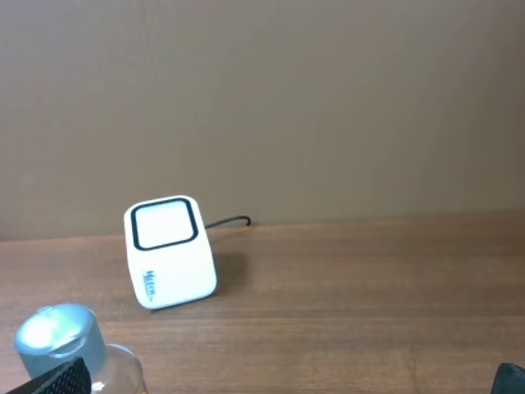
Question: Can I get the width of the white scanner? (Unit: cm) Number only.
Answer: 8.7

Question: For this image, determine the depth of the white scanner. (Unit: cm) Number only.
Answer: 45.0

